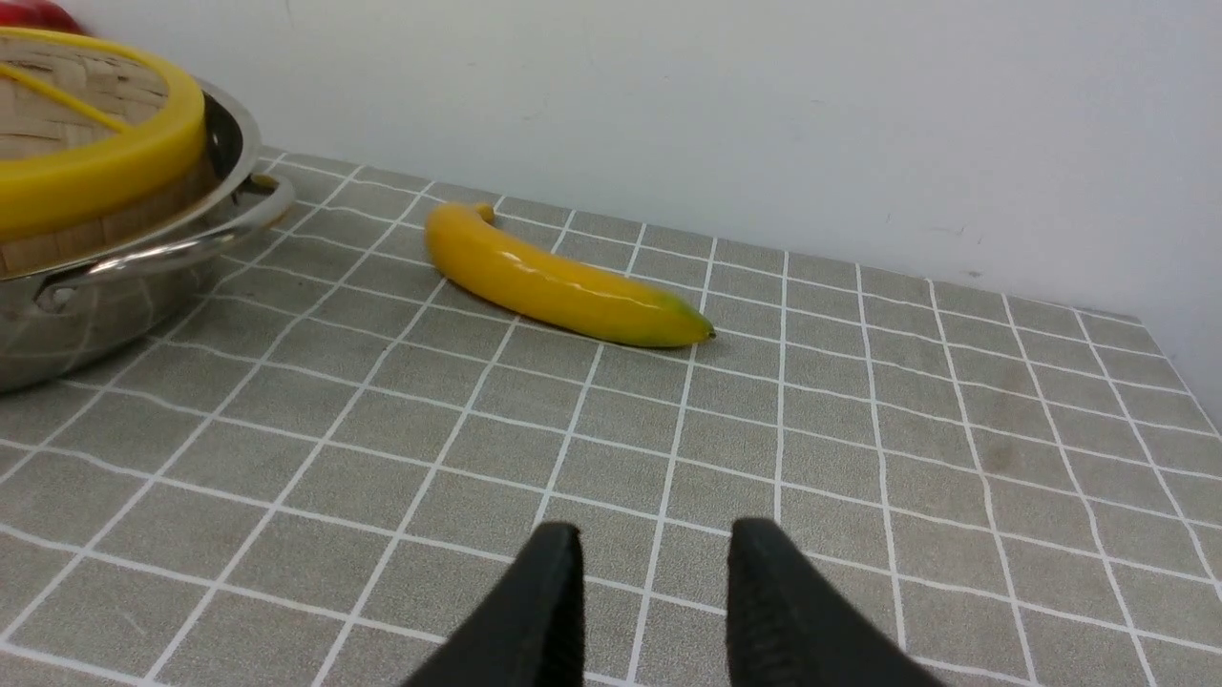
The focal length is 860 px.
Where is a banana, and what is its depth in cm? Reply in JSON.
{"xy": [549, 287], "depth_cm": 46.3}
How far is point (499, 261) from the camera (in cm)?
47.1
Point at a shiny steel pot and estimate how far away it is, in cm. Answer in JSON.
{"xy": [82, 306], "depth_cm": 35.2}
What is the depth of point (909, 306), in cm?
55.8
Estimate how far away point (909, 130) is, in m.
0.549
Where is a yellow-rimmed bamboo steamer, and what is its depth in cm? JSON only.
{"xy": [129, 139], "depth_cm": 37.1}
